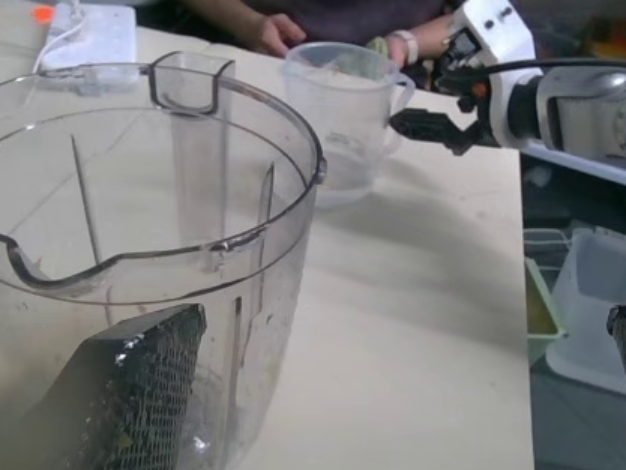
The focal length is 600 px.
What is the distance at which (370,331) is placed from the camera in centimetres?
38.9

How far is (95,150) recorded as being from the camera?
0.845ft

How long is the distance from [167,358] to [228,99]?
18.8 cm

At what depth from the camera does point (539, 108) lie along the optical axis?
1.326 ft

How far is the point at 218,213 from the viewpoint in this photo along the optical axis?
28.1cm

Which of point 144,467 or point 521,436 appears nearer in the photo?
point 144,467

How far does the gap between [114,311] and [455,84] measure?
1.158 ft

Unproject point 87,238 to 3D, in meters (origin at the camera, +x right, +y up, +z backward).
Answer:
(-0.101, -0.002, -0.276)

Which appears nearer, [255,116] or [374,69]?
[255,116]

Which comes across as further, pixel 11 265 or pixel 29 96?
pixel 29 96

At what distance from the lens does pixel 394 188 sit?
20.95 inches

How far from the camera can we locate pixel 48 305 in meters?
0.163

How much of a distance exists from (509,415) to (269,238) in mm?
244

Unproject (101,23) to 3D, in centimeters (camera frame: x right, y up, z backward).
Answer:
(-23.5, 23.5, -69.3)

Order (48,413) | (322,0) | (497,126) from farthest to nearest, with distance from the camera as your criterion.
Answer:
(322,0)
(497,126)
(48,413)

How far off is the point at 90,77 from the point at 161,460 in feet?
0.667

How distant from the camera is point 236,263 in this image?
0.170m

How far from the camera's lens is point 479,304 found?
0.424 metres

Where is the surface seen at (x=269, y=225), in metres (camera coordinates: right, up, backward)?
(-0.012, 0.002, -0.169)

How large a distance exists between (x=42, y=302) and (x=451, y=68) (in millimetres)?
365

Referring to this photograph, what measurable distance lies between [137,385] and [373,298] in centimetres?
35.2

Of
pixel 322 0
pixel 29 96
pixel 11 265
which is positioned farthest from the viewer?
pixel 322 0

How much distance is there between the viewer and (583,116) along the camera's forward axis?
1.231 ft
